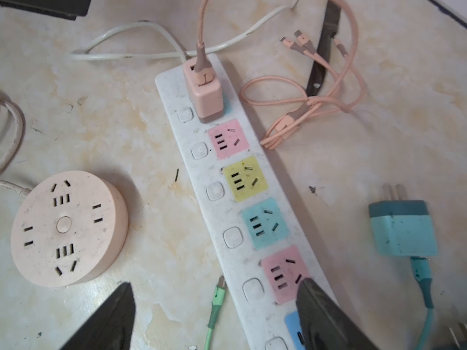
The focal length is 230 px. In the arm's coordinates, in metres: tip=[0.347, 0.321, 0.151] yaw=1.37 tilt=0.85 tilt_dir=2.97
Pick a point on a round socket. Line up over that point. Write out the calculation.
Round socket: at (69, 229)
Where the gripper would land: (221, 277)
Offset right in the picture ≈ -0.143 m
Offset up in the picture ≈ 0.038 m
Picture right, in the arm's axes = (cos(yaw), sin(yaw)) = (cos(1.37), sin(1.37)) = (0.199, 0.980)
Picture up, in the arm's axes = (-sin(yaw), cos(yaw)) = (-0.980, 0.199)
Move = offset right × picture right + offset up × picture up = -0.143 × (0.199, 0.980) + 0.038 × (-0.980, 0.199) = (-0.066, -0.133) m
Target = tip + move = (0.347, 0.321) + (-0.066, -0.133) = (0.281, 0.188) m
Distance to move = √((-0.066)² + (-0.133)²) = 0.148 m
Lined up to begin with (within 0.02 m)? 0.148 ≥ 0.02, so no
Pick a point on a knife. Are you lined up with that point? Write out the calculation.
Knife: at (328, 32)
Where the gripper would land: (221, 277)
Offset right in the picture ≈ 0.139 m
Offset up in the picture ≈ 0.270 m
Picture right, in the arm's axes = (cos(yaw), sin(yaw)) = (cos(1.37), sin(1.37)) = (0.199, 0.980)
Picture up, in the arm's axes = (-sin(yaw), cos(yaw)) = (-0.980, 0.199)
Move = offset right × picture right + offset up × picture up = 0.139 × (0.199, 0.980) + 0.270 × (-0.980, 0.199) = (-0.237, 0.190) m
Target = tip + move = (0.347, 0.321) + (-0.237, 0.190) = (0.110, 0.511) m
Distance to move = √((-0.237)² + 0.190²) = 0.304 m
Lined up (within 0.02 m)? 0.304 ≥ 0.02, so no
